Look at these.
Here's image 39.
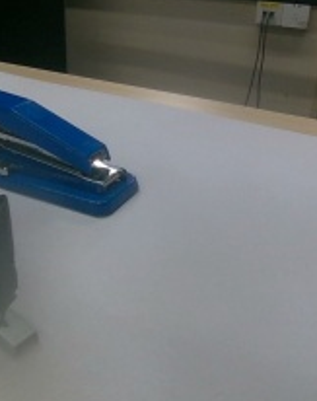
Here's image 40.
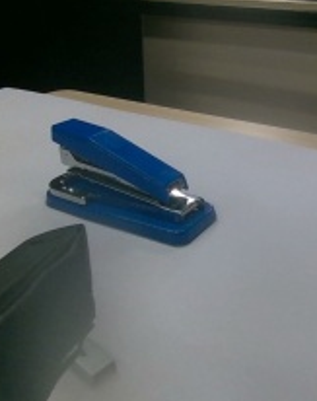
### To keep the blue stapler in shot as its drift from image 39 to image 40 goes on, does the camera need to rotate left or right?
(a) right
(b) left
a

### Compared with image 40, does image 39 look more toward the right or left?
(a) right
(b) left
a

